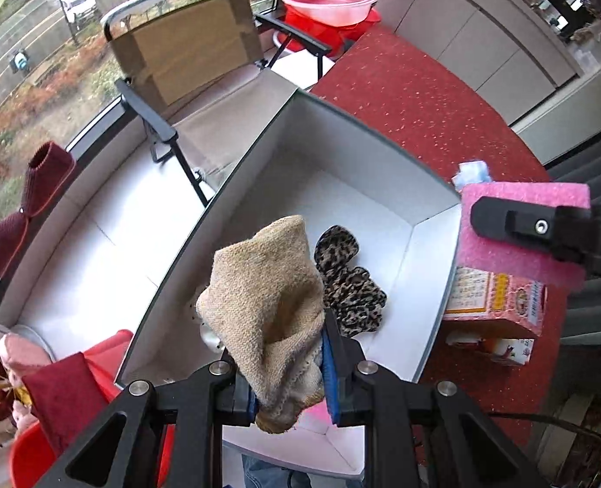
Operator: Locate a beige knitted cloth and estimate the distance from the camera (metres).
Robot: <263, 300>, 0.079 m
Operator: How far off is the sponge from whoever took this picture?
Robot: It's 0.093 m away.
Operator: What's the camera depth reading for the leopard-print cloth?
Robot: It's roughly 0.243 m from the lens.
